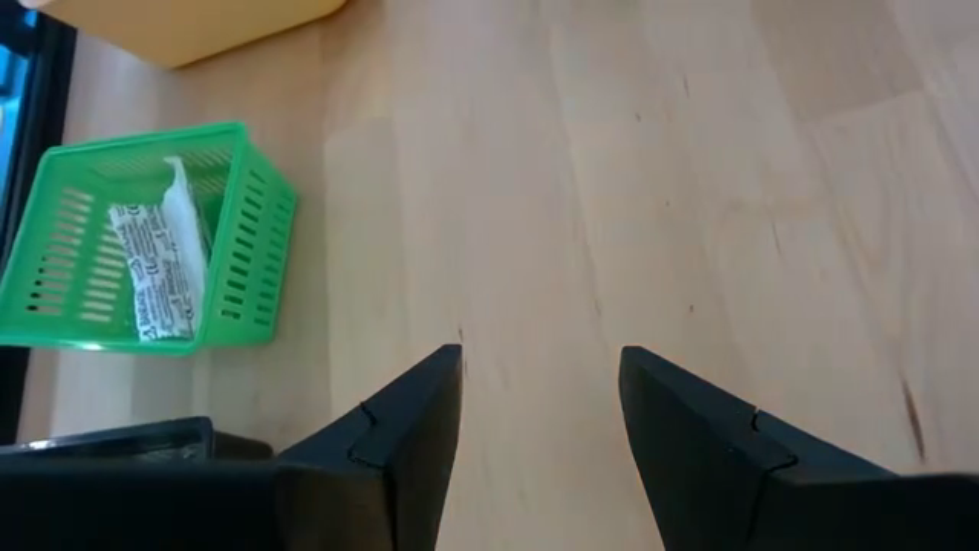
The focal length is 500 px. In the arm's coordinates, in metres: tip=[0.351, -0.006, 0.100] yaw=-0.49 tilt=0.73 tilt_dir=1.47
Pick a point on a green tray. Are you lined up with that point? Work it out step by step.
Green tray: at (66, 288)
Spot straight below the gripper: (602, 403)
Error right in the picture ≈ -0.298 m
Error up in the picture ≈ 0.070 m
Picture right, in the arm's axes = (cos(yaw), sin(yaw)) = (cos(-0.49), sin(-0.49)) = (0.882, -0.471)
Picture up, in the arm's axes = (-sin(yaw), cos(yaw)) = (0.471, 0.882)
Move = error right × picture right + error up × picture up = -0.298 × (0.882, -0.471) + 0.070 × (0.471, 0.882) = (-0.230, 0.202) m
New position = tip + move = (0.351, -0.006) + (-0.230, 0.202) = (0.121, 0.196) m
Length of the move = √((-0.230)² + 0.202²) = 0.306 m
Lined up (within 0.02 m)? 0.306 ≥ 0.02, so no
